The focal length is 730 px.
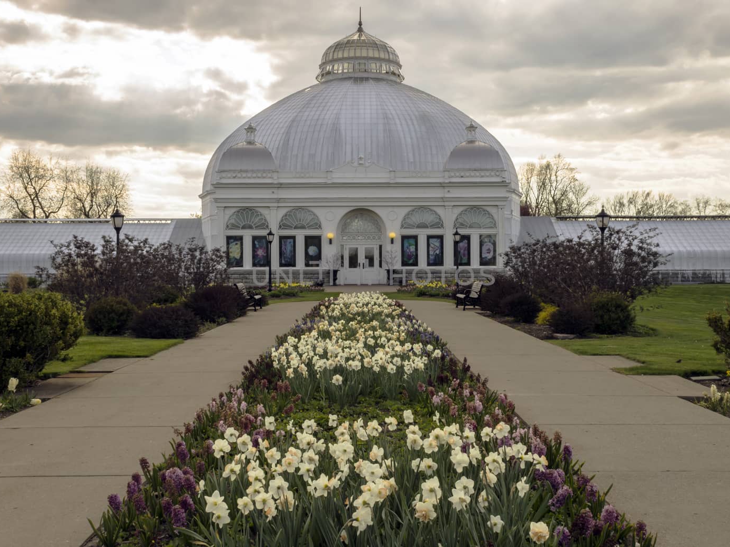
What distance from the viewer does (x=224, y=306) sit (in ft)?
69.3

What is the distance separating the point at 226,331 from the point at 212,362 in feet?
19.5

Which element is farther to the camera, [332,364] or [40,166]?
[40,166]

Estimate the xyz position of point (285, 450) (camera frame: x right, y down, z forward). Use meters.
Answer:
(-0.57, 1.26, 5.20)

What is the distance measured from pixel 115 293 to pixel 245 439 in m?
17.6

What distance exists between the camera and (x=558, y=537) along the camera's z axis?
138 inches

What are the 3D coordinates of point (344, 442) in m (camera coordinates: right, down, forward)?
(-0.12, 1.00, 4.33)

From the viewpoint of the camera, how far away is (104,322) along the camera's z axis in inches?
704

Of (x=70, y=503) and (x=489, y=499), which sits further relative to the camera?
(x=70, y=503)

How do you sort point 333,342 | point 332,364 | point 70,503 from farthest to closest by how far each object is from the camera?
point 333,342, point 332,364, point 70,503

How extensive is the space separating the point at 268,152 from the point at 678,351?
42900mm

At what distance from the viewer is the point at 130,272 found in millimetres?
21472

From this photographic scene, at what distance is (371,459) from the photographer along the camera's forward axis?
425cm

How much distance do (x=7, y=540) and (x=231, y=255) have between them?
154 feet

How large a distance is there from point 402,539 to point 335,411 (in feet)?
14.6

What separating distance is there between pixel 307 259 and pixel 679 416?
144ft

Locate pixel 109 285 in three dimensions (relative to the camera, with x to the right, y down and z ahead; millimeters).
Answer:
(-7310, 330, 20976)

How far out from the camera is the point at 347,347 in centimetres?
1029

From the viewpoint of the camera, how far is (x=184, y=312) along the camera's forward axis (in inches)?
675

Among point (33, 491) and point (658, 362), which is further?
point (658, 362)

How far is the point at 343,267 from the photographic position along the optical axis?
51.7 m

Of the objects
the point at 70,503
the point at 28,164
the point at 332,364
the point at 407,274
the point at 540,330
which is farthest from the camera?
the point at 28,164

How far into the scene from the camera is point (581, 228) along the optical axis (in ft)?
191
